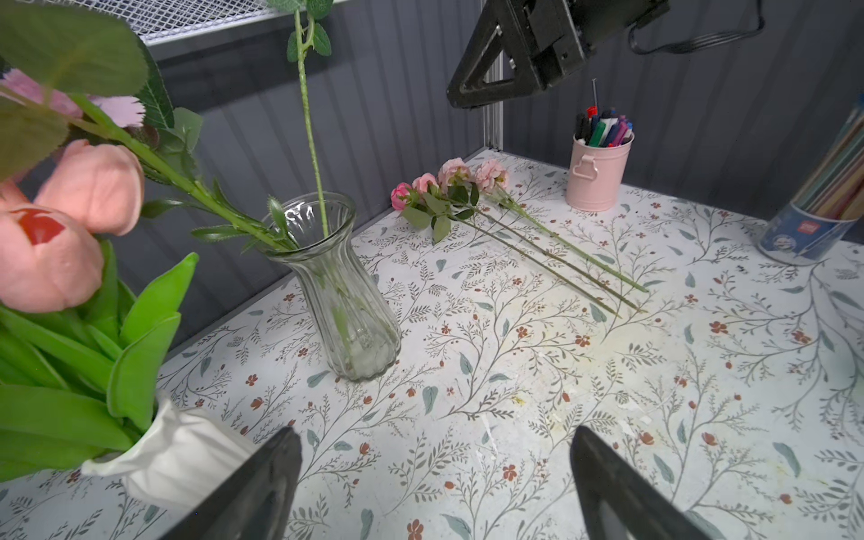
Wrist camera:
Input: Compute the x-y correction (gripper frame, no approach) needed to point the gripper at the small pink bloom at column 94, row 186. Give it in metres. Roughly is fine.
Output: left 0.16 metres / up 0.06 metres
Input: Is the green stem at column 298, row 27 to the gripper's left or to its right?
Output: left
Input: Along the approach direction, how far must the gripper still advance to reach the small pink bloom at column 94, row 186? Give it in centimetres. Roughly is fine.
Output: approx. 8 centimetres
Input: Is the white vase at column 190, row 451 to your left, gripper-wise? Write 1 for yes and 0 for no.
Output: 1
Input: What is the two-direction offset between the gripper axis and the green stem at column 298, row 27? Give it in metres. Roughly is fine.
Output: left 0.12 metres / up 0.15 metres
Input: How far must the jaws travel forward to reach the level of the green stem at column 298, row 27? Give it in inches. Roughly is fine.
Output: approx. 11 inches
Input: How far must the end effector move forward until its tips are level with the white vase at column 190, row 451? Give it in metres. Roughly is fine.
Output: approx. 0.08 metres
